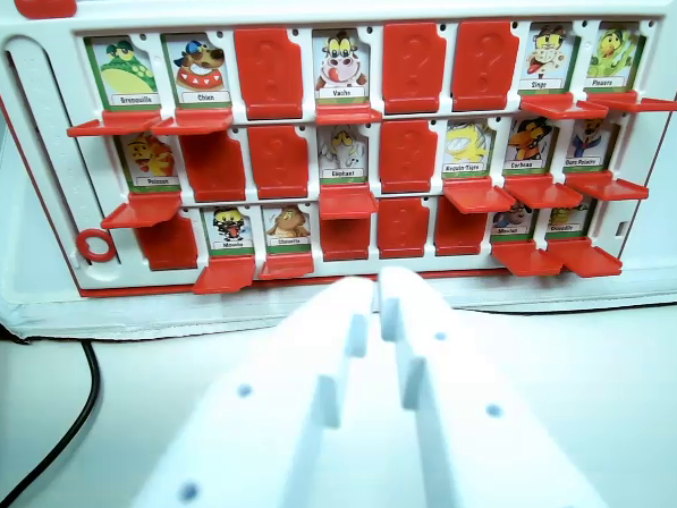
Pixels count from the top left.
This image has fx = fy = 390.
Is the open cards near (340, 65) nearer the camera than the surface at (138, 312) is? Yes
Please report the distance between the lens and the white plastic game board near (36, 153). Around 0.181 m.
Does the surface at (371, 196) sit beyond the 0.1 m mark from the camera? Yes
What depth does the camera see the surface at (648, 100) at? Roughly 0.181 m from the viewpoint.
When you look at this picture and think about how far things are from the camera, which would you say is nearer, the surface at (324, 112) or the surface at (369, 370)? Pretty sure it's the surface at (324, 112).
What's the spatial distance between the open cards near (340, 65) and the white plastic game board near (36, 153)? Looks like 0.148 m.
